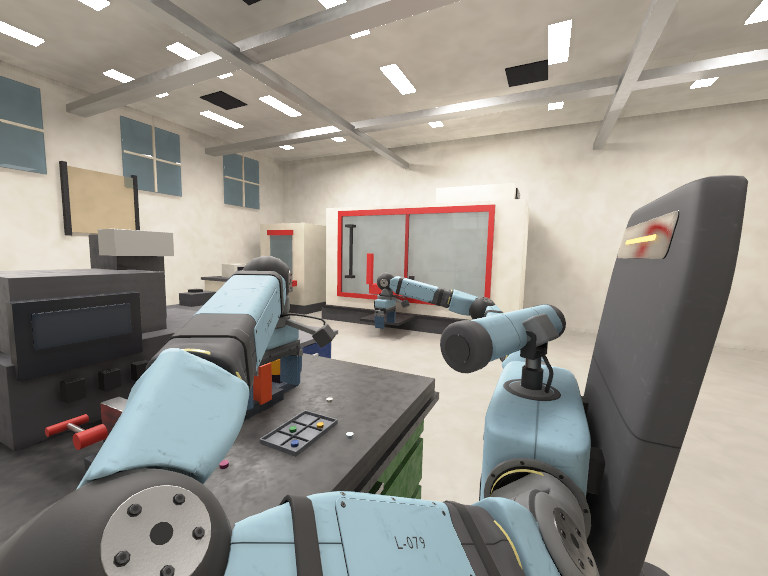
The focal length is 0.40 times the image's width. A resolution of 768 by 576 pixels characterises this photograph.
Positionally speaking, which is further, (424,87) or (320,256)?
(320,256)

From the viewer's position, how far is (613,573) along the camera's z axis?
0.439m

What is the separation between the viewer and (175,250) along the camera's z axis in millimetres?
7340

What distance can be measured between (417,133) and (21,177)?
7.000 metres

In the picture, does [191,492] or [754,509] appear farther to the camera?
[754,509]

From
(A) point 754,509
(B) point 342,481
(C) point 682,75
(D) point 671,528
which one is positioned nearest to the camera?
(B) point 342,481

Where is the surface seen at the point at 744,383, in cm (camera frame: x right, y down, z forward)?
(462.5, 122.5, 425.5)

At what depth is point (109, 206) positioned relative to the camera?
6122 millimetres

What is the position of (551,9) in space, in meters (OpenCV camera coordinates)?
(1.832, -3.046, 3.627)

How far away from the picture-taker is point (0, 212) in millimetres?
4967

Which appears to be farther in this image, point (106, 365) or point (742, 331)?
point (742, 331)

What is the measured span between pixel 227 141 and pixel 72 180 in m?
3.516

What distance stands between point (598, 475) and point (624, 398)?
0.130 meters

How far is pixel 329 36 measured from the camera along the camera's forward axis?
3.437m

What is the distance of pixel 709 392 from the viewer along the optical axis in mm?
3939

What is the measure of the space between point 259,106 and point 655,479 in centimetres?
737.7

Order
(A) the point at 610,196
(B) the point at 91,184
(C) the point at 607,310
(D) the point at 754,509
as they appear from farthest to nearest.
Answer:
(A) the point at 610,196 > (B) the point at 91,184 > (D) the point at 754,509 > (C) the point at 607,310

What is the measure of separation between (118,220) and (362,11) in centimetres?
592.0

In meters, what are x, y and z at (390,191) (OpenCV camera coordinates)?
(0.169, -2.506, 8.613)

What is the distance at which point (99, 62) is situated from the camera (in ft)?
15.968

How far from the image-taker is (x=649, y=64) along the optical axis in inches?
181.52

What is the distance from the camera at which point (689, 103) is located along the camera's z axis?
225.70 inches

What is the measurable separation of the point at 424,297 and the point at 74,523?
1.208 m
